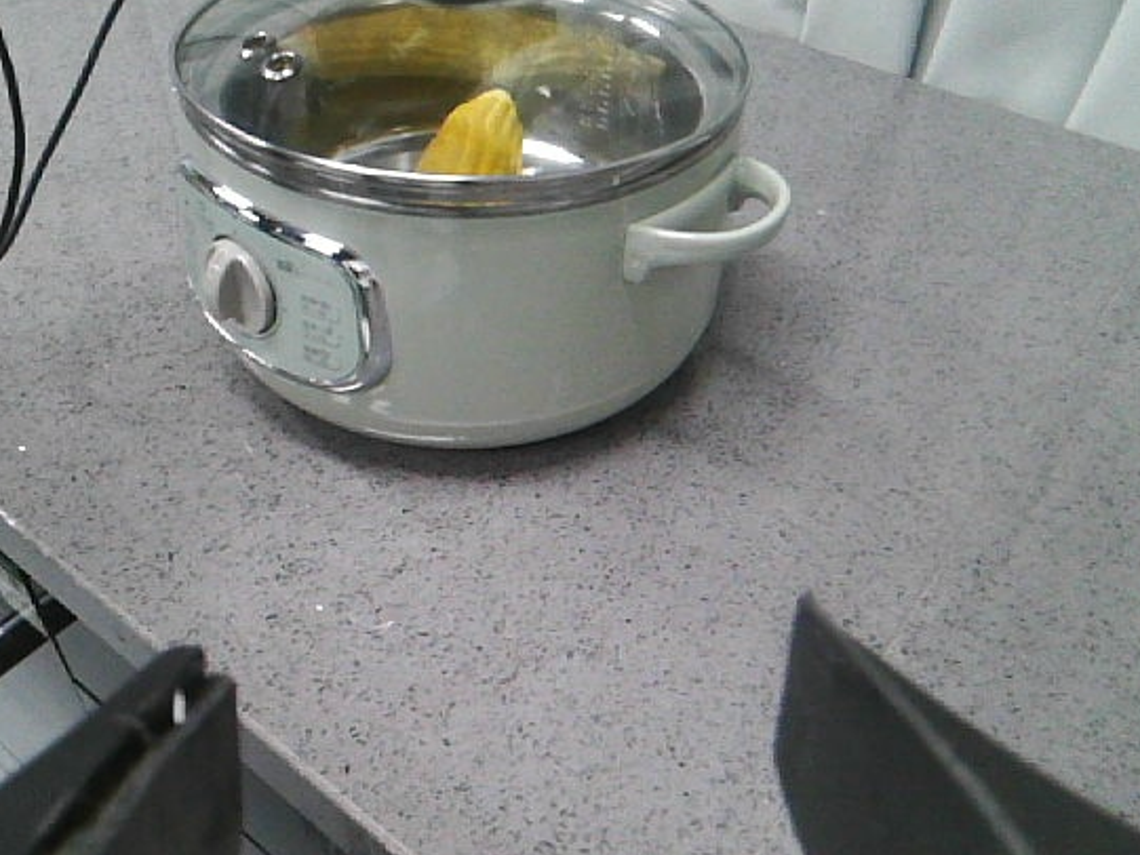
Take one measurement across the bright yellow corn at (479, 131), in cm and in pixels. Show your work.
Physical size ≈ 4.0 cm
Edge pixels: (439, 131), (521, 131)
Apparent size = 521 - 439 = 82 px
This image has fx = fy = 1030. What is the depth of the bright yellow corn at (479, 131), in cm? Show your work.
Depth = focal length · physical size / apparent size = 1030 · 4.0 / 82 = 50.2 cm
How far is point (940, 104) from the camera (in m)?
0.705
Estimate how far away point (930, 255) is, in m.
0.580
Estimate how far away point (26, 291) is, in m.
0.540
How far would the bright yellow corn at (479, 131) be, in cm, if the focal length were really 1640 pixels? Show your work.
Depth = focal length · physical size / apparent size = 1640 · 4.0 / 82 = 80.0 cm
